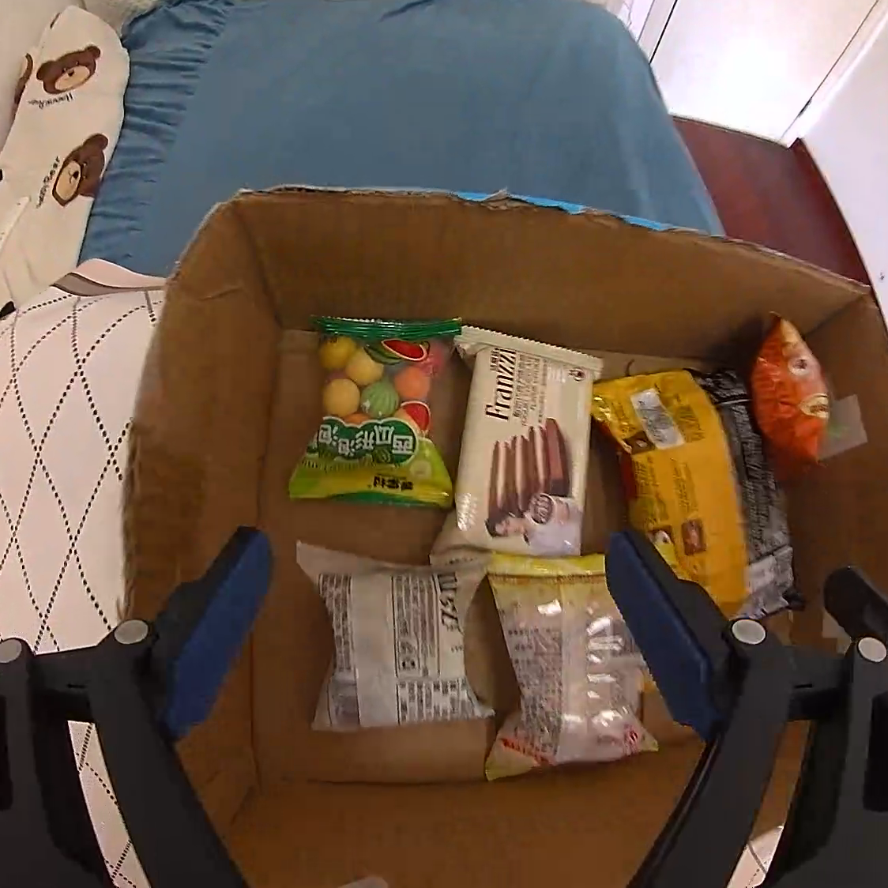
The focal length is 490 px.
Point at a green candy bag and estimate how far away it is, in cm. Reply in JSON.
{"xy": [374, 451], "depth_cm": 20.6}
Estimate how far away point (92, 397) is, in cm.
22.6
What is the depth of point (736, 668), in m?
0.061
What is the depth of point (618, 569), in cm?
10.3
